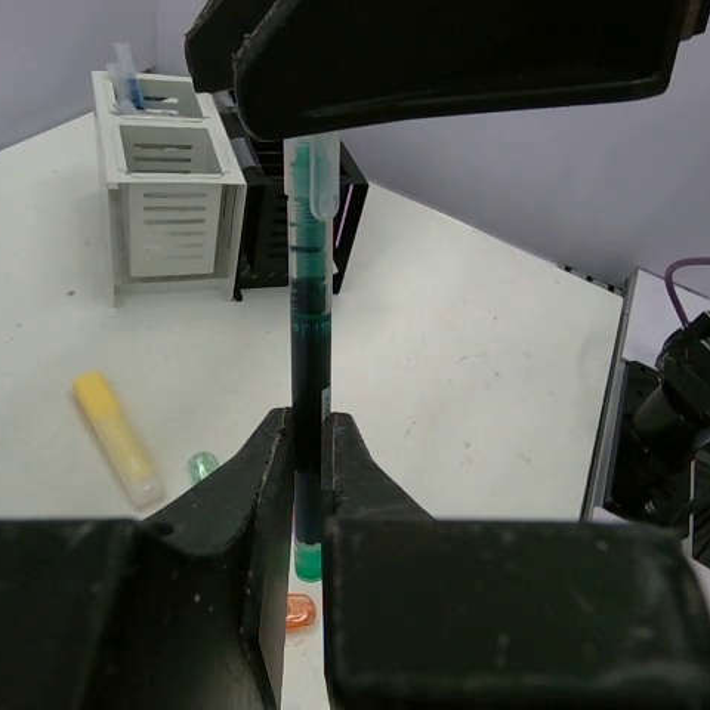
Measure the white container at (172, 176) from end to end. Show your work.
Actual size ≈ 20.8 cm
Endpoints: (164, 76), (181, 289)
Apparent size = sqrt((181 - 164)^2 + (289 - 76)^2) = 214 px
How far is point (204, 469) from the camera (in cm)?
42.6
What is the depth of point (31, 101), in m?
0.699
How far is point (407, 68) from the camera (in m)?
0.104
